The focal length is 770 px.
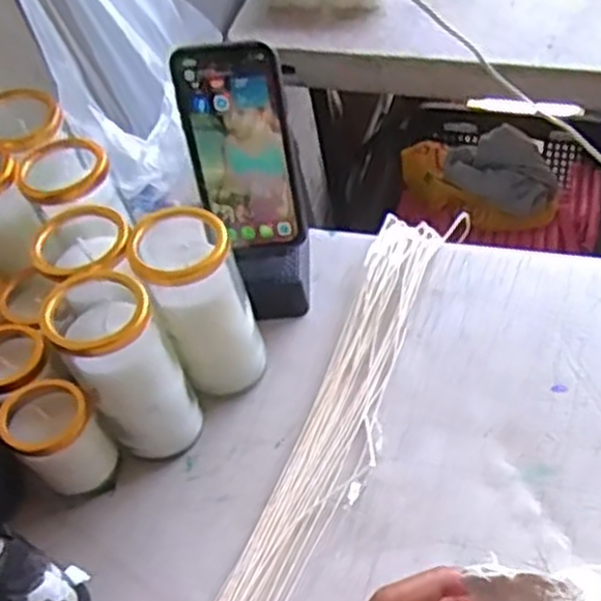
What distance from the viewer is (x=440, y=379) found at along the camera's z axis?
62.9 cm

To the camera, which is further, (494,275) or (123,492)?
(494,275)

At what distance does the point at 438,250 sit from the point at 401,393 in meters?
0.17

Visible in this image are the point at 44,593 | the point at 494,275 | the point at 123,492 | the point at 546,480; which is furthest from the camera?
the point at 494,275

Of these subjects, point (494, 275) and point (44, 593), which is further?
point (494, 275)

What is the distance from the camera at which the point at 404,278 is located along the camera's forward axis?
2.266ft

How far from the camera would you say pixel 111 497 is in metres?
0.61

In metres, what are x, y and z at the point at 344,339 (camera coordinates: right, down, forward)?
(0.039, 0.034, 0.661)

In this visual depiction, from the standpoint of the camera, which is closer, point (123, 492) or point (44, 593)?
point (44, 593)

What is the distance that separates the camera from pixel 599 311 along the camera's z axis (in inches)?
25.37

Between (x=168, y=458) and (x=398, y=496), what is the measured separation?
0.616 ft

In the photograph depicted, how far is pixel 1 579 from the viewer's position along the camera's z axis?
0.47 m

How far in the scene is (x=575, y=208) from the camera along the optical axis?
119.7 centimetres

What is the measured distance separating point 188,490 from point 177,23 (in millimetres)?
494

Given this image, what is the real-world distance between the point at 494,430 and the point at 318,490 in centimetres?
14.6

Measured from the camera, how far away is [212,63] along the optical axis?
2.045 ft

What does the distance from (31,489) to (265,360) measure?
0.21 metres

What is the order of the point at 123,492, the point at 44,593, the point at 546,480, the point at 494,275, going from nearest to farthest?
the point at 44,593, the point at 546,480, the point at 123,492, the point at 494,275

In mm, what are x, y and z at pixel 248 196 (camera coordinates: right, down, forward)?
(-37, -78, 655)

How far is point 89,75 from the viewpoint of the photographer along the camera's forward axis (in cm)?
73.9

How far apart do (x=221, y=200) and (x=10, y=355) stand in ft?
0.67

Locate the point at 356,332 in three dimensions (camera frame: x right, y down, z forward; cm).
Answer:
(5.0, 2.8, 66.3)

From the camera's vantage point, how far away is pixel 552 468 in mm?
553
